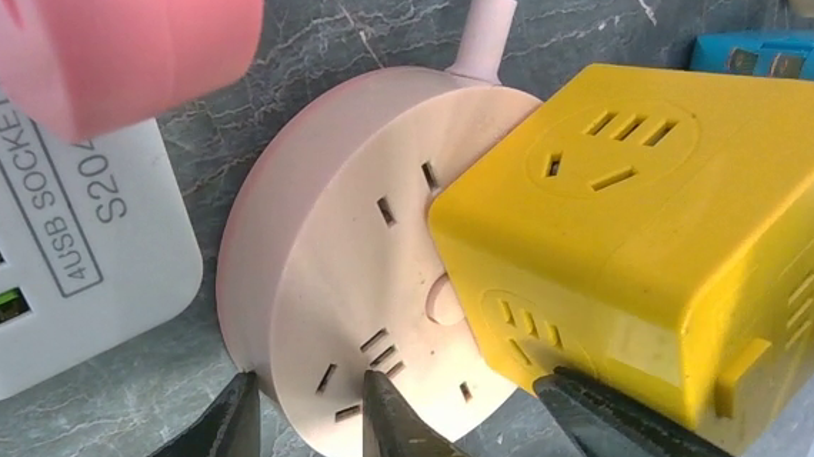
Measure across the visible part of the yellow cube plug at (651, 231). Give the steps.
True size: about 6.5 cm
Endpoints: (621, 390), (683, 72)
Size in pixels = sqrt((683 - 621)^2 + (390 - 72)^2) = 324 px
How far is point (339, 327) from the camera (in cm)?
13.6
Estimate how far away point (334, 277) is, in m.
0.129
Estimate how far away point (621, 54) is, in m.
0.198
